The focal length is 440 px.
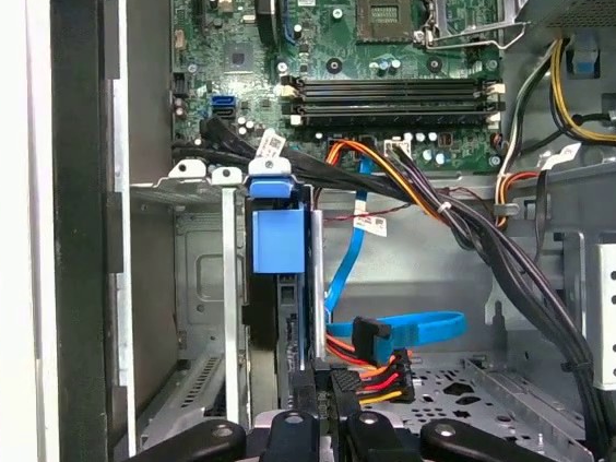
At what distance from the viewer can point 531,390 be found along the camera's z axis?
0.29 meters

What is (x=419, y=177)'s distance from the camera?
0.895ft

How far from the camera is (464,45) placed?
318mm

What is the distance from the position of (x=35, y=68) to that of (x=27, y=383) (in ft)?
0.82

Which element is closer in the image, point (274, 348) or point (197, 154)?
point (274, 348)

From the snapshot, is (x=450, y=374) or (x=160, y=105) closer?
(x=160, y=105)

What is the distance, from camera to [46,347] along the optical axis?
33.3 cm

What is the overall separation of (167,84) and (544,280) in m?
0.27

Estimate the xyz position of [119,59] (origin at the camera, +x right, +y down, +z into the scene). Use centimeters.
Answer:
(-7.4, -6.8, 16.7)

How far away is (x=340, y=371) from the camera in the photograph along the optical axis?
0.535 feet

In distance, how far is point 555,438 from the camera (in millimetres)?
216

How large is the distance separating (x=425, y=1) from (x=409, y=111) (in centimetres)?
8.7

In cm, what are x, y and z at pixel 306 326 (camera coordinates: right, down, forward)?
(-0.1, 4.2, 19.1)

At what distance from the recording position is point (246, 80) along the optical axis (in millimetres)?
318

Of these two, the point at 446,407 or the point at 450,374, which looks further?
the point at 450,374

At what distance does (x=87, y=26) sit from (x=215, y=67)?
164 millimetres

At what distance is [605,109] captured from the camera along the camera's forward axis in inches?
13.36

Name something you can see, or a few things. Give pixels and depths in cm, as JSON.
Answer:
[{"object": "green motherboard", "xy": [320, 18], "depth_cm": 32.1}, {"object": "grey metal drive cage", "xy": [198, 279], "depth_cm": 33.0}]
